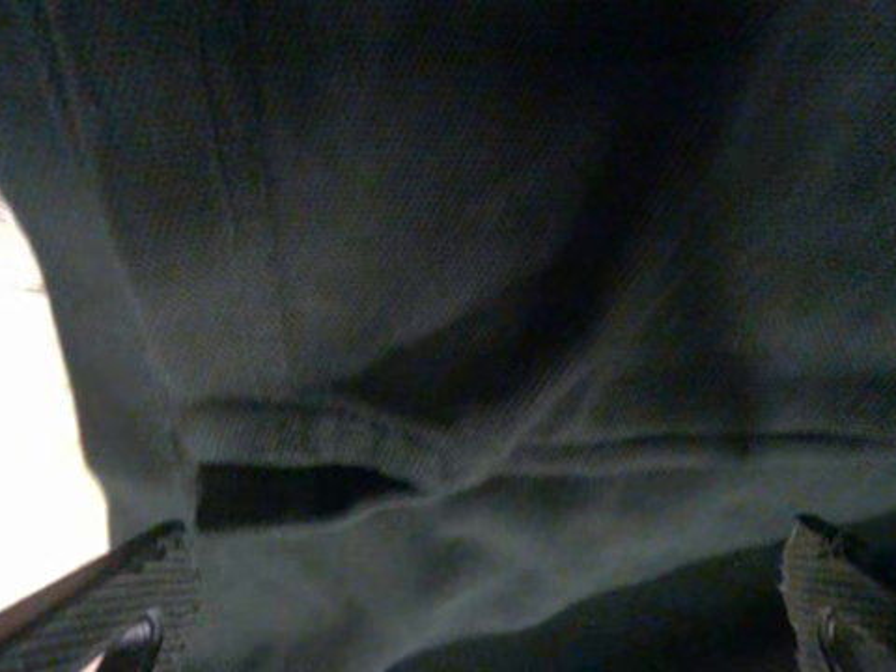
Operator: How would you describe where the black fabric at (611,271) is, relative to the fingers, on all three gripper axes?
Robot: Right 1.8cm, up 4.1cm and forward 1.5cm.
